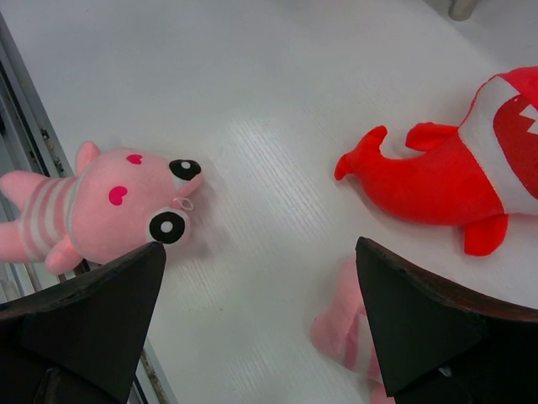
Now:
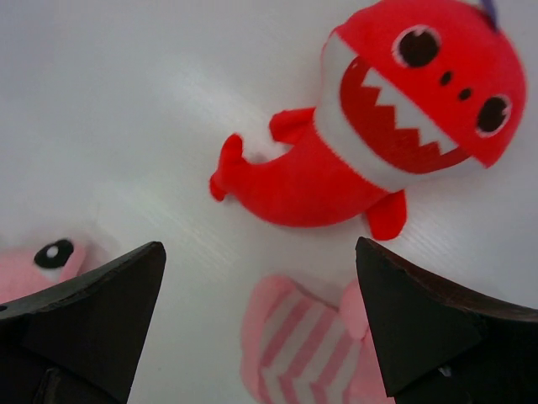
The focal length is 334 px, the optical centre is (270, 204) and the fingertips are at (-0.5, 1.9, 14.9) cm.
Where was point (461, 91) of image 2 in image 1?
out of view
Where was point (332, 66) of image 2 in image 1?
[492, 97]
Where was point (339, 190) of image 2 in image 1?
[465, 192]
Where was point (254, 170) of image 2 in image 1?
[385, 161]
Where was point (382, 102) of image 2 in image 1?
[534, 131]
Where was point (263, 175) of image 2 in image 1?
[395, 165]
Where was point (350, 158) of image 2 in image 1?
[488, 167]
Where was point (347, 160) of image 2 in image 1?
[485, 168]
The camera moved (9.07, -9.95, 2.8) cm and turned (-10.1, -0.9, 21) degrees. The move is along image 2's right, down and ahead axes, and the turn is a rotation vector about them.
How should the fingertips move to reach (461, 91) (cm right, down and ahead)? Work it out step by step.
In image 1: out of view, so can't triangulate
Depth ≈ 17.8 cm
Right of the camera = (x - centre x) × depth / focal length = (461 - 270) × 17.8 / 334 = 10.2 cm
Down from the camera = (y - centre y) × depth / focal length = (91 - 204) × 17.8 / 334 = -6.0 cm
Offset = (right, down, depth) - fingertips = (10.2, -6.0, 17.8) - (-0.5, 1.9, 14.9) = (10.7, -7.9, 2.9) cm
Between the fingers? no
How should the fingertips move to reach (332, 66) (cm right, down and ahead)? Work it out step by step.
In image 1: (492, 97)
Lens distortion: small
Without the rotation = (492, 97) rotated by (10.1, 0.9, -21) degrees = (452, -58)
Parallax in y = -58 - 66 = -124 px
Pixels from centre = -58 - 204 = -262 px
Depth = (focal length × move down - pixels from centre × move ahead) / parallax = (334 × (-9.95) - (-262) × 2.8) / (-124) = (-3323.3 - (-733.6)) / (-124) = -2589.7 / (-124) = 20.9 cm
Right of the camera = (x - centre x) × depth / focal length = (332 - 270) × 20.9 / 334 = 3.9 cm
Down from the camera = (y - centre y) × depth / focal length = (66 - 204) × 20.9 / 334 = -8.6 cm
Offset = (right, down, depth) - fingertips = (3.9, -8.6, 20.9) - (-0.5, 1.9, 14.9) = (4.4, -10.5, 6.0) cm
Between the fingers? no
